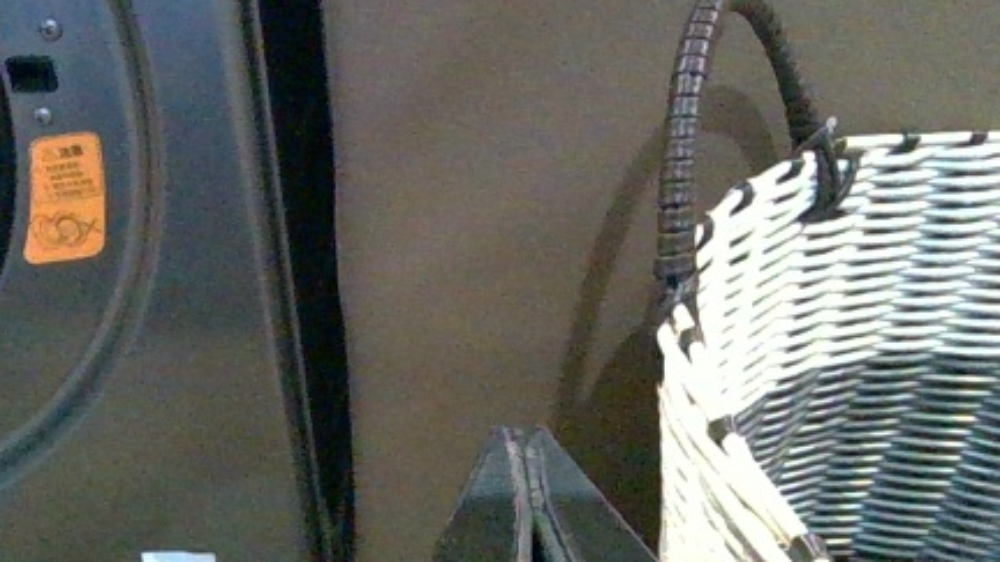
Input: How distant is the white woven basket at x=910, y=336 from the gripper fingertips?
a. 41.9 centimetres
b. 25.7 centimetres
Output: a.
